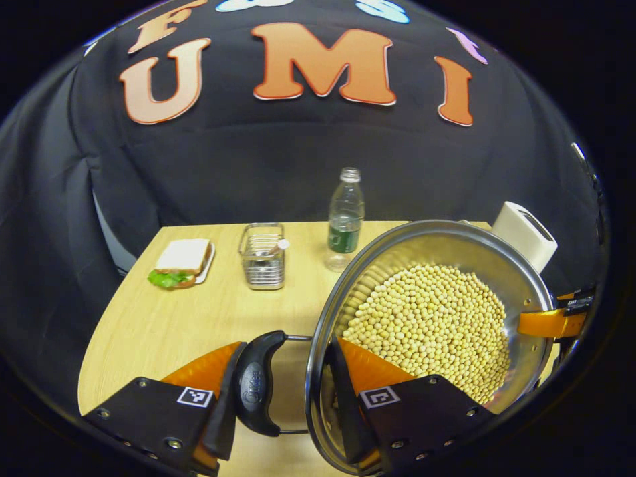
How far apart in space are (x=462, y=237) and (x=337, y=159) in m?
0.359

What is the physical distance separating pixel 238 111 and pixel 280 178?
0.662ft

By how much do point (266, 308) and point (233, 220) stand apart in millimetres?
353

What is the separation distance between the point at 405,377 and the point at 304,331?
0.170 metres

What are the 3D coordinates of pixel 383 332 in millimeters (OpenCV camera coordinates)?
(56, 85, 153)

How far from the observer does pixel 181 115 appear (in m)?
0.319

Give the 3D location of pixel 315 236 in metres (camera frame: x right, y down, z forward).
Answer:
(-0.004, -0.005, 0.378)

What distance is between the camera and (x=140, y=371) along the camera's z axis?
5.11 inches

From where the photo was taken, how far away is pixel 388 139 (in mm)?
424

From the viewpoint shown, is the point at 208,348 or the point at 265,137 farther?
the point at 265,137

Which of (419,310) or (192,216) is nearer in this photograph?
(419,310)

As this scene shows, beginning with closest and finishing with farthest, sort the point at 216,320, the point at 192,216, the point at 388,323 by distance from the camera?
the point at 388,323, the point at 216,320, the point at 192,216

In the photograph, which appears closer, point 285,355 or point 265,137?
point 285,355

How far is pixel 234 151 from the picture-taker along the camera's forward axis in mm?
419

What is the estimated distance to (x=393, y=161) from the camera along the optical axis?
0.465 metres

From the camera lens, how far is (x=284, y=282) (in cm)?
28.4

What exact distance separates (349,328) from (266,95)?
0.454m

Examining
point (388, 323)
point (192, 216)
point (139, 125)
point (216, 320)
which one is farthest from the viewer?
point (192, 216)

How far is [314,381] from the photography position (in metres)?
0.090

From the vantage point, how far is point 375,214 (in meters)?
0.560

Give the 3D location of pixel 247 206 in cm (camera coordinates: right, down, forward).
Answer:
(-17.6, -9.4, 51.1)

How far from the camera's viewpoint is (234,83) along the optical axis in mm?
296

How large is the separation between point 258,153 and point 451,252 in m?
0.427
